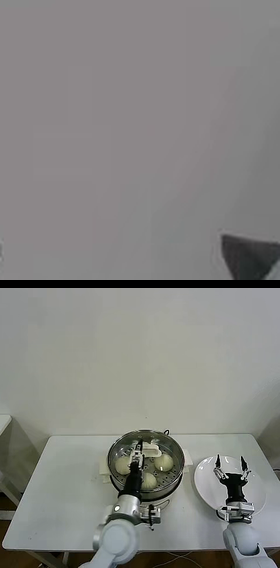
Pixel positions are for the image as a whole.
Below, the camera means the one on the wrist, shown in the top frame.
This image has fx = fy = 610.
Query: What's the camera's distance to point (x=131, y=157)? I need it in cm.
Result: 54.0 centimeters.
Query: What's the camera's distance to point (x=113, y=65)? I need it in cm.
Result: 53.2 centimeters.
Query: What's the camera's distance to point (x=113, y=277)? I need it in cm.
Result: 54.0 centimeters.
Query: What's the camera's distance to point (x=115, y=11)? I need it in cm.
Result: 53.0 centimeters.
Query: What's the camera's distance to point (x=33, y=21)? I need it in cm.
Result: 51.0 centimeters.
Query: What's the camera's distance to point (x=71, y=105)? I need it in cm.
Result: 52.3 centimeters.
